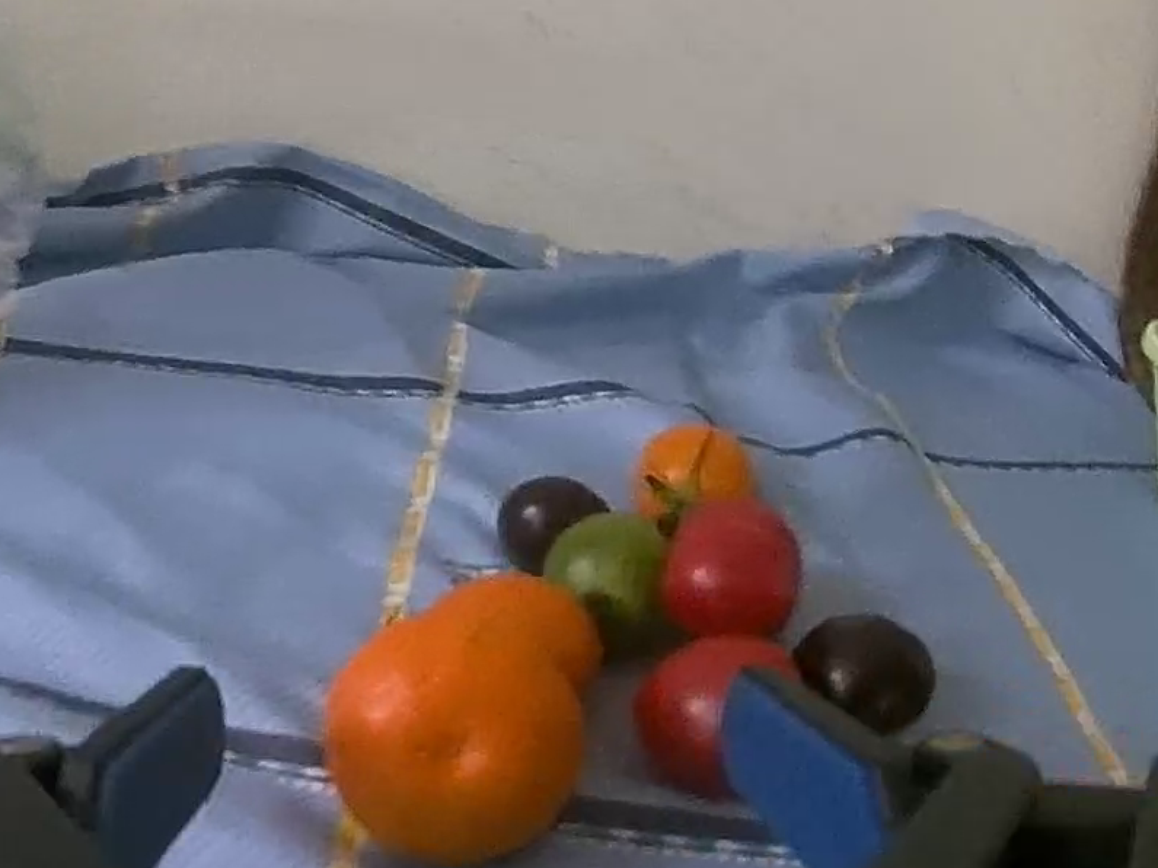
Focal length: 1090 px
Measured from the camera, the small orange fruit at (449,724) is 15.7 cm away.
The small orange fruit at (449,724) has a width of 4.0 cm.
